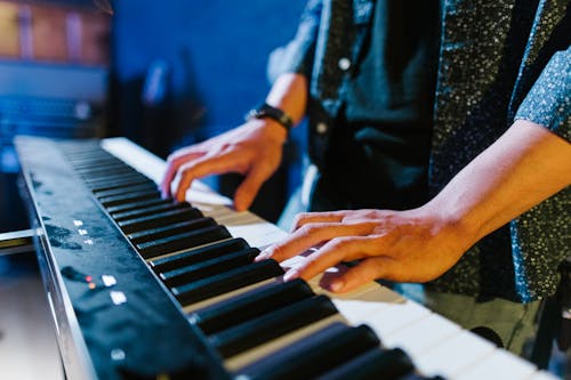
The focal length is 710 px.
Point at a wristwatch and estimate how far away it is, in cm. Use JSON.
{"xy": [272, 115], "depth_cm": 86.9}
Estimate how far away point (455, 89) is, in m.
0.711
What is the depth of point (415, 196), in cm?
80.1
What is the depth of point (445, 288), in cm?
74.3
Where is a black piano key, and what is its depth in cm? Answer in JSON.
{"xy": [272, 325], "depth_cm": 46.7}
